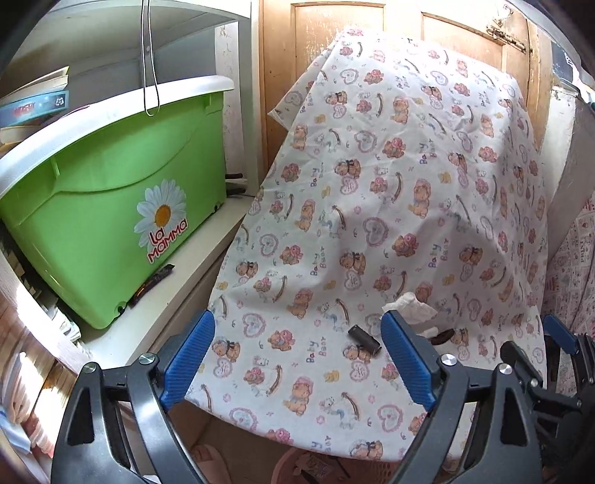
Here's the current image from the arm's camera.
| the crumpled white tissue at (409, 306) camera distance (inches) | 10.1 |
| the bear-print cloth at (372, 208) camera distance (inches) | 10.7 |
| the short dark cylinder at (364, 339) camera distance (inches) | 10.6 |
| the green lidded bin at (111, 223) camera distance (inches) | 8.4 |
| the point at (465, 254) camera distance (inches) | 9.4 |
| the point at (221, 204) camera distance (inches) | 19.5 |
